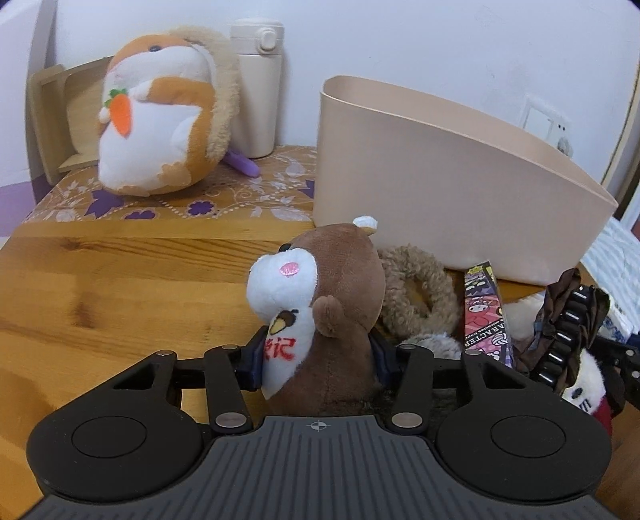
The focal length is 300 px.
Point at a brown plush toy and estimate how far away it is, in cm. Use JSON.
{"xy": [319, 293], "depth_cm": 11.7}
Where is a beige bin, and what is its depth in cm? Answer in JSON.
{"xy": [452, 181], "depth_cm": 17.9}
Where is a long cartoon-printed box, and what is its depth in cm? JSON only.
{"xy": [481, 287], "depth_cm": 18.7}
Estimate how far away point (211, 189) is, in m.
0.299
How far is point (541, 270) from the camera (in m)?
0.228
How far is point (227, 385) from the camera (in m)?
0.076
